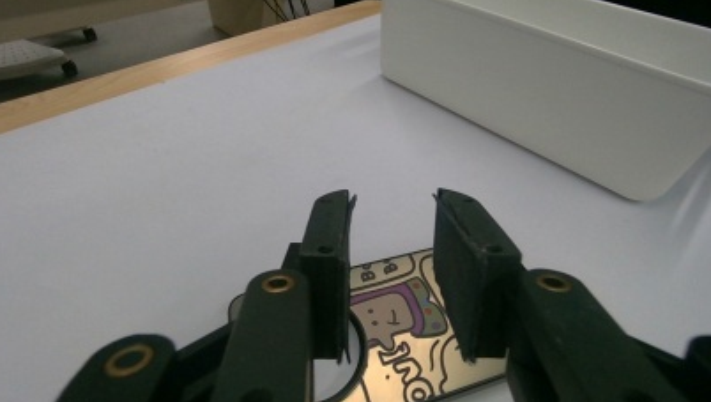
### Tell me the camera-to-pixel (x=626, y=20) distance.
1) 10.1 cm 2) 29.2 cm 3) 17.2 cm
2

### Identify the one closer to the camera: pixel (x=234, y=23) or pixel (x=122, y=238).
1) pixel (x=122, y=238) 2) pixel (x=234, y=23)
1

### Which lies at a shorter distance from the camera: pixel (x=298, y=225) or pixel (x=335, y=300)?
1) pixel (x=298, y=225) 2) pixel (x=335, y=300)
2

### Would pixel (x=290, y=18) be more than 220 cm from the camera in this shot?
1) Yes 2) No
2

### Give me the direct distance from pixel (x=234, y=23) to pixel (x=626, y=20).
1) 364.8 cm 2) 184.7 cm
2

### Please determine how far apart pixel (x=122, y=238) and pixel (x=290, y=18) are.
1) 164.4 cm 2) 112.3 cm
1

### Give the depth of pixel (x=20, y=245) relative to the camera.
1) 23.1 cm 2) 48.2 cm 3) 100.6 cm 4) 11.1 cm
1

